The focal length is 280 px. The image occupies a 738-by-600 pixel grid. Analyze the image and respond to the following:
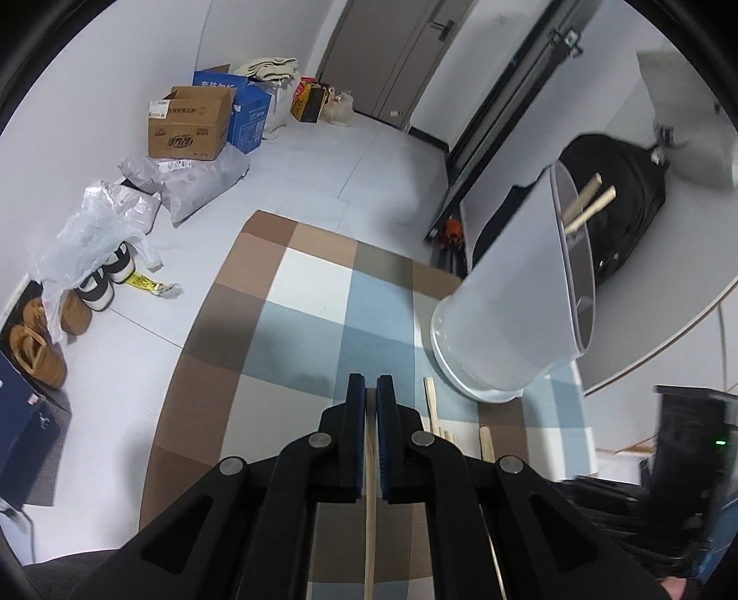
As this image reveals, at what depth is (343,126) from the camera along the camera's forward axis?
1.566m

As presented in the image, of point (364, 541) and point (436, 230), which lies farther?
point (436, 230)

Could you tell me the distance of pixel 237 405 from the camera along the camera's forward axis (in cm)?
15.7

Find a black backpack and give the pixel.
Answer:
(618, 185)

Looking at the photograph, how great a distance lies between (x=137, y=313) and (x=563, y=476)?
837mm

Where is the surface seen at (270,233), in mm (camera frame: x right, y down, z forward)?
(-91, -76, 246)

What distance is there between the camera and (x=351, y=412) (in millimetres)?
92

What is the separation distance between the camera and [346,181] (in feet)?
3.771

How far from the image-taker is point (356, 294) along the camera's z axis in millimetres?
245

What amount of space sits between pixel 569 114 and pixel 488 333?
95.3cm

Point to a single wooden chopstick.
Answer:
[370, 508]

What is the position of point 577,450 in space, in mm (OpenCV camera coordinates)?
(243, 158, 238)

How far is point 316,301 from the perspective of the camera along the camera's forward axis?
22.4cm

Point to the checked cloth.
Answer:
(300, 296)

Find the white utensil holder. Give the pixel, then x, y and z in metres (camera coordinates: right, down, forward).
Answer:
(508, 286), at (0.087, -0.018, 0.162)

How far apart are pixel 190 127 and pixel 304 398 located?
909 millimetres

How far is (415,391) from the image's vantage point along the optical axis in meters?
0.213

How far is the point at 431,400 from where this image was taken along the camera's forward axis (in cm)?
21.4

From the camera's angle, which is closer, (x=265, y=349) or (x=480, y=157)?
(x=265, y=349)

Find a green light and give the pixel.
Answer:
(720, 442)

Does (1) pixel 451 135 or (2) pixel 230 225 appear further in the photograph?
(1) pixel 451 135

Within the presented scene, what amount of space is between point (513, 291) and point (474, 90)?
2307mm
